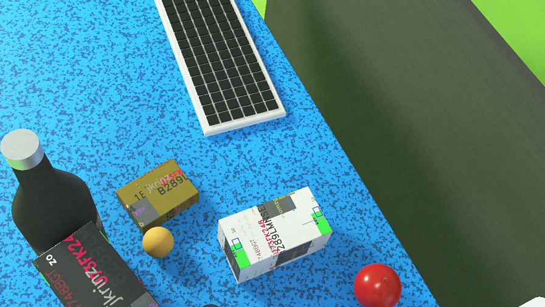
how far is the bottle at (45, 194) from the box at (273, 234) in real life
(1) 0.082 meters
(2) 0.290 meters
(3) 0.546 meters
(4) 0.154 meters
Answer: 2
Could you tell me how far apart the keyboard at (219, 64) and pixel (336, 158) really are?
(1) 0.236 meters
(2) 0.430 meters
(3) 0.782 meters
(4) 0.130 meters
Answer: 1
Seen from the camera, which is farther off, the box at (273, 234) or the bottle at (45, 194)?
(1) the box
(2) the bottle
Answer: 1
